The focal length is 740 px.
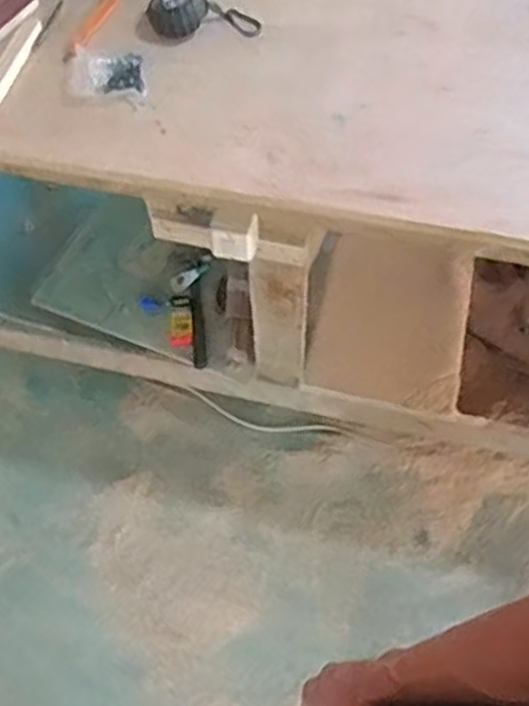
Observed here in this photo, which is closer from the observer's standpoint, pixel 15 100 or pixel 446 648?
pixel 446 648

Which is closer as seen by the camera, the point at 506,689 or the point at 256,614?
the point at 506,689

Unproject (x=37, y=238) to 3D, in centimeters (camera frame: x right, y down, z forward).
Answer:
(-55.4, -27.9, 180.9)

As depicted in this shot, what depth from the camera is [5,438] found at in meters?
1.585

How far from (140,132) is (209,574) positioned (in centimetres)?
88.0

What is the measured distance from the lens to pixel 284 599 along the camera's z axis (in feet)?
4.657

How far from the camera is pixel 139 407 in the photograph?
1.576m

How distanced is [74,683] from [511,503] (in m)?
0.888

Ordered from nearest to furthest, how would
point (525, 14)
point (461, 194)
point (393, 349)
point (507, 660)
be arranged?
1. point (507, 660)
2. point (461, 194)
3. point (525, 14)
4. point (393, 349)

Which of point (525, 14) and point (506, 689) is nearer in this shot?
point (506, 689)

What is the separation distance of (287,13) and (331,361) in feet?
1.954

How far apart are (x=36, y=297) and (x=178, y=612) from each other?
2.232 feet

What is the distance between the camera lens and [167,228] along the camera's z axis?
1055 millimetres

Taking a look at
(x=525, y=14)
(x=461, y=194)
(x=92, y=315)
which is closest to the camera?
(x=461, y=194)

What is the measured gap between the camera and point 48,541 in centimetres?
146.8

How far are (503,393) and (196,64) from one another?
0.936 metres

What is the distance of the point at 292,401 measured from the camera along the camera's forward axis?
146.2 cm

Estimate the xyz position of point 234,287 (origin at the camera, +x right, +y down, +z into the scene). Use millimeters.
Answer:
(-59, -132, 1487)

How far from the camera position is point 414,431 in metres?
1.470

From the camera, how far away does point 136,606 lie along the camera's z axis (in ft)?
4.643

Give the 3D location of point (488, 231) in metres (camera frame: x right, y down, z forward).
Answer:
(0.247, -0.134, 0.822)

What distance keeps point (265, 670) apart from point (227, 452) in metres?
0.424

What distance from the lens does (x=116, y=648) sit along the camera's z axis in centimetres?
138.5
